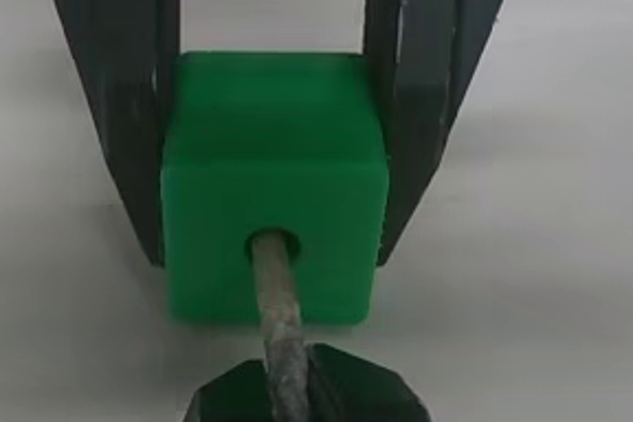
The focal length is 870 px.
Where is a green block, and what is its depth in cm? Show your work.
Location: (278, 130)
Opposite edges: (163, 189), (387, 189)
Size in pixels = 387 - 163 = 224 px
Physical size ≈ 2.8 cm
Distance = focal length * physical size / size in pixels = 870 * 2.8 / 224 = 10.9 cm
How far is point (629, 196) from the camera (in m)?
0.141
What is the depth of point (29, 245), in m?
0.138
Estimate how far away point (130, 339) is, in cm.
12.3
